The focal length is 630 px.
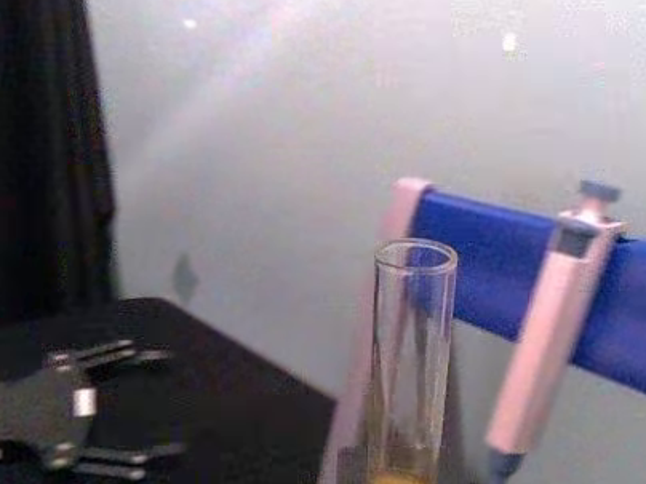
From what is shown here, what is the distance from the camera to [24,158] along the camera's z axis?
95.6cm

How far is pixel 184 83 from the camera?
781 millimetres

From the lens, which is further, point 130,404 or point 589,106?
point 130,404

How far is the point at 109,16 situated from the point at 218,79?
0.887ft

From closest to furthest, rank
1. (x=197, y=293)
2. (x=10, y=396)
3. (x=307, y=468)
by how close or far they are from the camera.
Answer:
(x=10, y=396)
(x=307, y=468)
(x=197, y=293)

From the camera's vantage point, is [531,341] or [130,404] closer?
[531,341]

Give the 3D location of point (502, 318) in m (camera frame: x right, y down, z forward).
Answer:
(0.098, 0.042, 0.334)

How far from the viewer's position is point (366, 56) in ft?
1.794

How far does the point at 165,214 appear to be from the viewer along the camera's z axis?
2.884 feet

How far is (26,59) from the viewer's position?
930mm

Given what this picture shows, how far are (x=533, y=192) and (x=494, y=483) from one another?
218 millimetres

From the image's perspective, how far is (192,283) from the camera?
856mm

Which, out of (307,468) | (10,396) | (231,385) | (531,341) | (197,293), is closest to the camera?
(531,341)

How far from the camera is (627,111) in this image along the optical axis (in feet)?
1.254

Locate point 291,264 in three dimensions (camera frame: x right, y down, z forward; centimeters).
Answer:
(-3.2, 2.5, 68.4)

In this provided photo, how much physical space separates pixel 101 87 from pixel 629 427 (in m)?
0.836

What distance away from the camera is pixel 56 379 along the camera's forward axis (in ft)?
1.320

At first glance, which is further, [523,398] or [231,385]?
[231,385]

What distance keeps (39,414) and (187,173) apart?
0.475m

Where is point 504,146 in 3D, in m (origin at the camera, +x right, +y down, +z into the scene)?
(0.133, -0.070, 0.456)

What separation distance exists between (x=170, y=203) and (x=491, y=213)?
1.950ft

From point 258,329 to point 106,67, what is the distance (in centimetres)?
45.7

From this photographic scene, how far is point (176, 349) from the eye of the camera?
0.762m
